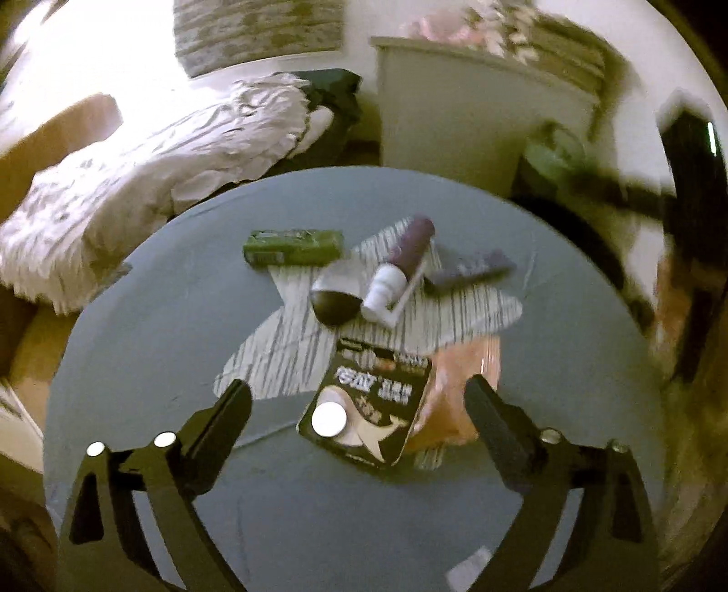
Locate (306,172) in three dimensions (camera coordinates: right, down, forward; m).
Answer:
(-0.065, -0.168, 0.324)

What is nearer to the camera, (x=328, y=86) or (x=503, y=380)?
(x=503, y=380)

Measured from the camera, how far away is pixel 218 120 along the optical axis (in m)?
1.050

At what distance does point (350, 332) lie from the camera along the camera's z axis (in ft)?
0.610

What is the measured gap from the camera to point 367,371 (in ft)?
0.502

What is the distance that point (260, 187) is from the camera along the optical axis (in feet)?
0.991

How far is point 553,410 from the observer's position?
5.71 inches

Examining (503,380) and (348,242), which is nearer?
(503,380)

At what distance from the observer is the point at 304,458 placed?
13.4cm

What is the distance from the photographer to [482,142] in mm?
560

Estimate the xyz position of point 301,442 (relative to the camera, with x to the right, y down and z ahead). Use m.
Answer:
(-0.031, 0.075, 0.139)

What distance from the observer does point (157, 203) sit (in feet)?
1.223

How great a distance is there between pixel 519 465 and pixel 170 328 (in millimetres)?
226

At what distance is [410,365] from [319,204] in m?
0.203

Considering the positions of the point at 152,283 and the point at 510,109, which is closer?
the point at 152,283

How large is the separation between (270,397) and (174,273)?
0.505ft

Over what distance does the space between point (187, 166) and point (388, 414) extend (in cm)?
54.0
